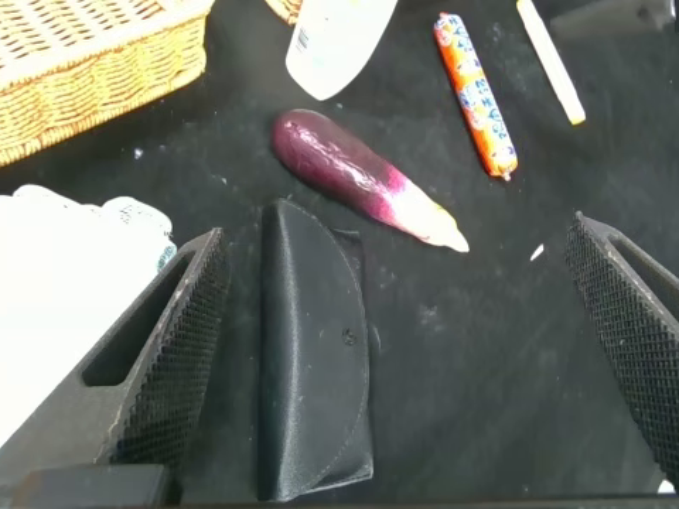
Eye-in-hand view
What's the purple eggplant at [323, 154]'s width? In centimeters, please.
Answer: 4.0 cm
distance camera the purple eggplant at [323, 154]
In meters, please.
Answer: 0.314 m
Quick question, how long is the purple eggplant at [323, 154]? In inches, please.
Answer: 6.9 in
